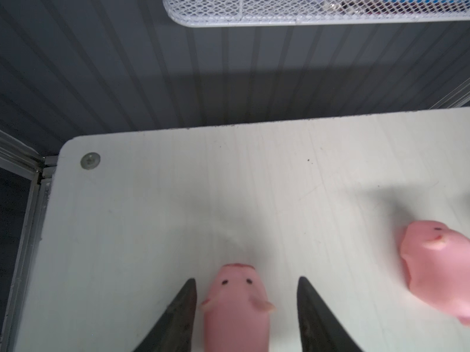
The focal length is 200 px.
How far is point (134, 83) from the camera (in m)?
0.373
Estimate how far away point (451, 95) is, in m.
0.606
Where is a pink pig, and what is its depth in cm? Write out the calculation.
Location: (441, 255)
Endpoints: (430, 305), (463, 235)
Size in pixels = sqrt((463 - 430)^2 + (305 - 235)^2) = 77 px
Real size ≈ 3.9 cm
Depth = focal length * real size / size in pixels = 200 * 3.9 / 77 = 10.1 cm
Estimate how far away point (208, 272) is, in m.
0.113
